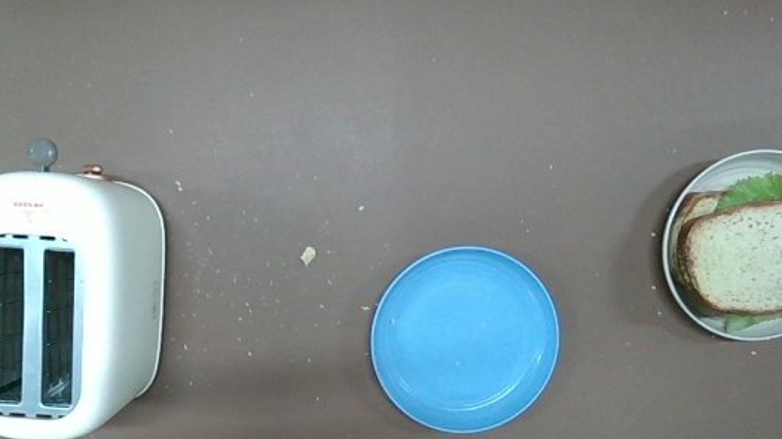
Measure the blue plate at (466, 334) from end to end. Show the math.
Real span ≈ 19.7 cm
Edge pixels: (372, 340), (558, 340)
Span in pixels = 558 - 372 = 186 px
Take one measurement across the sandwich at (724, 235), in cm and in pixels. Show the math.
Real span ≈ 13.2 cm
Edge pixels: (724, 191), (724, 317)
Span in pixels = 317 - 191 = 126 px
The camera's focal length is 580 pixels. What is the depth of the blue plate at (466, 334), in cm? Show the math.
Distance = focal length × real span / span in pixels = 580 × 19.7 / 186 = 61.4 cm
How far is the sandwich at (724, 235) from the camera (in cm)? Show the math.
Distance = focal length × real span / span in pixels = 580 × 13.2 / 126 = 60.8 cm
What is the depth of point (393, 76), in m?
0.60
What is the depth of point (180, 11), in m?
0.60
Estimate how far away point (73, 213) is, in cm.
45.6
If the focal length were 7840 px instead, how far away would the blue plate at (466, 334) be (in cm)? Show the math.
Distance = focal length × real span / span in pixels = 7840 × 19.7 / 186 = 830.4 cm
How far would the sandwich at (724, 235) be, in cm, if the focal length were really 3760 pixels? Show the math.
Distance = focal length × real span / span in pixels = 3760 × 13.2 / 126 = 393.9 cm
